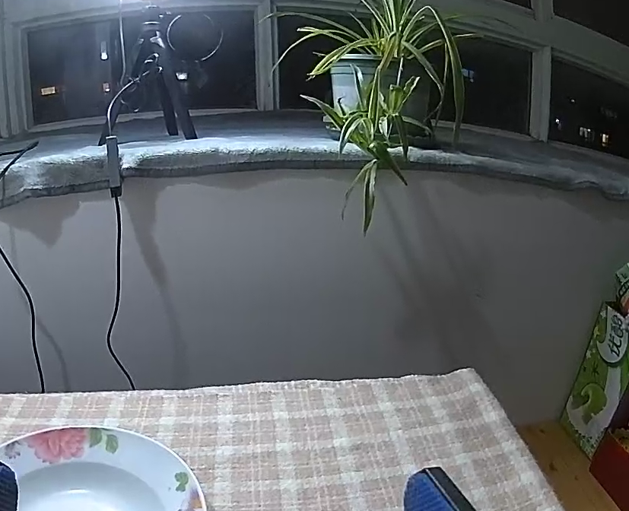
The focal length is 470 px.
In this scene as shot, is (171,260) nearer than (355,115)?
No

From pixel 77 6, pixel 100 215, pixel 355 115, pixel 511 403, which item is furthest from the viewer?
pixel 77 6

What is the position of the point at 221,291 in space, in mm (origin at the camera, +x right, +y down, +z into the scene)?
(-113, 44, 562)

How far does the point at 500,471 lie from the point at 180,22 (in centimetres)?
125.1

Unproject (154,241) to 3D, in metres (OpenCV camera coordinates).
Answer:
(-0.184, -0.019, 0.524)

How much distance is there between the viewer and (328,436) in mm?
354

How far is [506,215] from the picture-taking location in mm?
604

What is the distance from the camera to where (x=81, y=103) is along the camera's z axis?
1158mm

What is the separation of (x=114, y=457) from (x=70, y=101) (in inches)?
46.50

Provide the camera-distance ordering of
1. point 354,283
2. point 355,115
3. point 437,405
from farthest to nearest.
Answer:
point 354,283 → point 355,115 → point 437,405

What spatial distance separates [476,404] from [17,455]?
1.265 ft

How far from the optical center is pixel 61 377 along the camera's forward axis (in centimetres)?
55.5

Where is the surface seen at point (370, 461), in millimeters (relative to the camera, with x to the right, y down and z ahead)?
(47, 153, 330)

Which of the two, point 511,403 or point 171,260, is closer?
point 171,260

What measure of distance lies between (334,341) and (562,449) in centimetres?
48.2

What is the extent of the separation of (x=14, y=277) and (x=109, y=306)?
0.13 meters

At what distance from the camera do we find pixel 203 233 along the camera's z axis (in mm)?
533

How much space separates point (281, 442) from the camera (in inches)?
13.46

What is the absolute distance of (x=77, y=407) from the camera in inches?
13.90

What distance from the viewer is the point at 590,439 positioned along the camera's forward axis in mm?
671

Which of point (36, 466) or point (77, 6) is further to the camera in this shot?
point (77, 6)

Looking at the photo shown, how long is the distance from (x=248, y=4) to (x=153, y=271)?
916 millimetres

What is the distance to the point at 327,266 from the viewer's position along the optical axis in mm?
579
